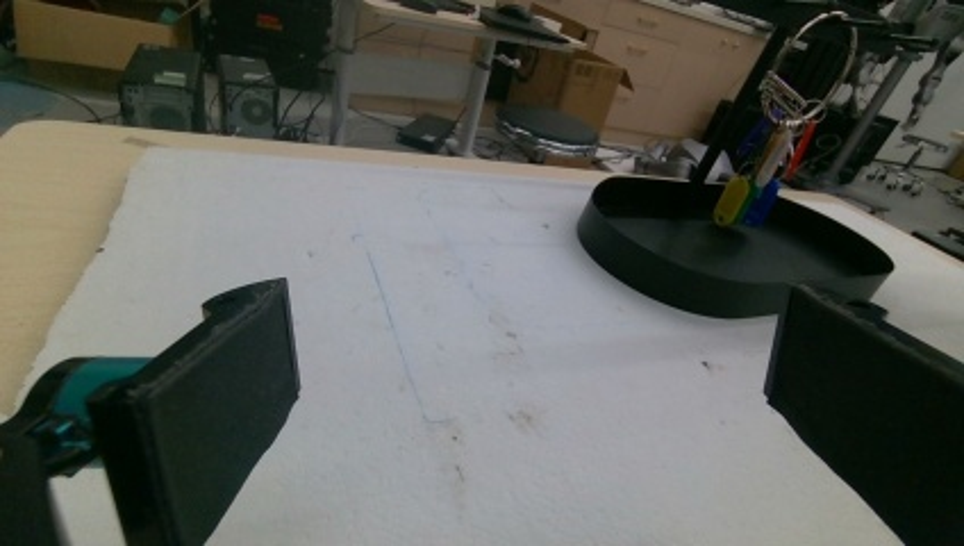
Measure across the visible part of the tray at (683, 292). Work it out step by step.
True size ≈ 25.0 cm
Edges: (577, 224), (881, 282)
Size in pixels = √((881 − 577)² + (282 − 224)²) = 309 px
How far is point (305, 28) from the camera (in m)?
2.349
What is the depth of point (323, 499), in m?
0.166
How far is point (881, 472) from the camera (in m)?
0.070
